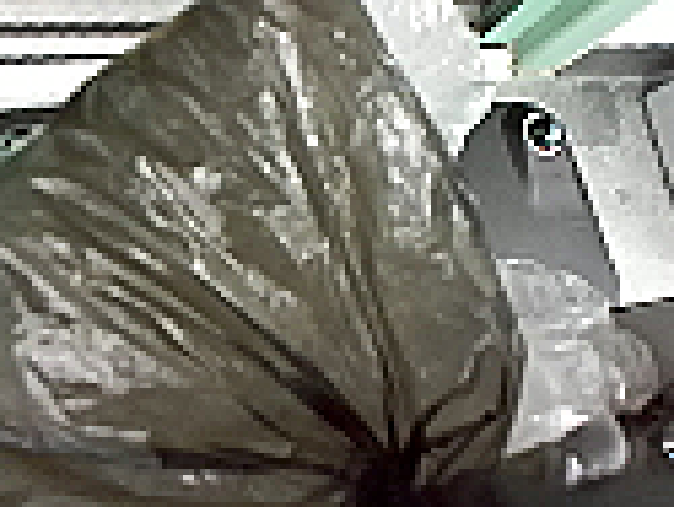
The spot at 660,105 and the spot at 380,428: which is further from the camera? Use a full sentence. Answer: Of the spot at 660,105 and the spot at 380,428, the more remote from the camera is the spot at 660,105.
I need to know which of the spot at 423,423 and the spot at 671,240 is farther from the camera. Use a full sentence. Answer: Of the spot at 423,423 and the spot at 671,240, the more distant from the viewpoint is the spot at 671,240.
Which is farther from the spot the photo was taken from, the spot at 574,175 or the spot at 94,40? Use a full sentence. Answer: Seen from the camera, of the spot at 574,175 and the spot at 94,40 the further one is the spot at 94,40.
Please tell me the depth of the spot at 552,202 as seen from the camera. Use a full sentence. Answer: The spot at 552,202 appears at a camera distance of 23 in.
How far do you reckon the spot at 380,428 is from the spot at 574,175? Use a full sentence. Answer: The 3D distance between the spot at 380,428 and the spot at 574,175 comes to 23 in.
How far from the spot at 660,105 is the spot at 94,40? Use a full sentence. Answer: distance from the spot at 94,40 to the spot at 660,105 is roughly 46 in
